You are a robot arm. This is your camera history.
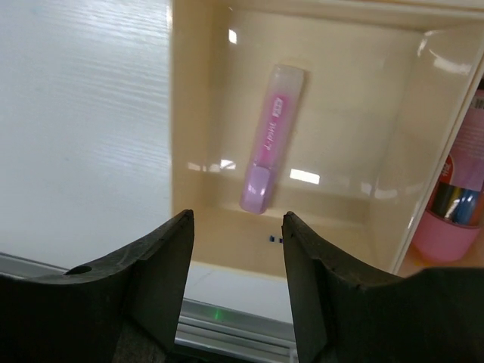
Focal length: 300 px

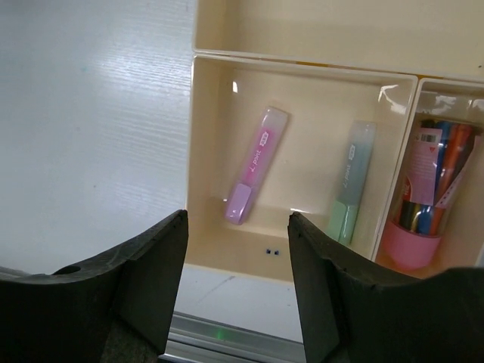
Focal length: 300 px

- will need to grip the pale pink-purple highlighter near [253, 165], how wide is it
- Maybe 2.1 cm.
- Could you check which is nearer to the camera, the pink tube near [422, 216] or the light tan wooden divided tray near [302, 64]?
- The light tan wooden divided tray.
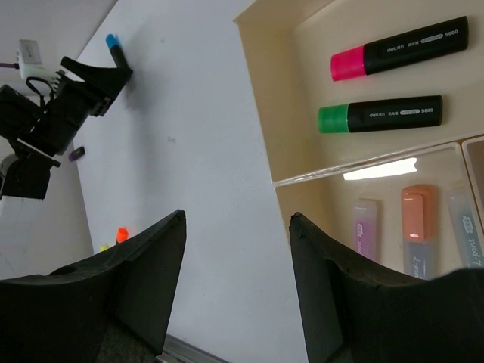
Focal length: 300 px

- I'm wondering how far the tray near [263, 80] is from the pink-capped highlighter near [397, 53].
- I'd say 11.8 cm.
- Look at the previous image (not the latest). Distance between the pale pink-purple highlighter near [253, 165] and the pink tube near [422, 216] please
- Roughly 15.0 cm.
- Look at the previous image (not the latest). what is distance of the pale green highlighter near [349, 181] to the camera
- Around 26.3 cm.
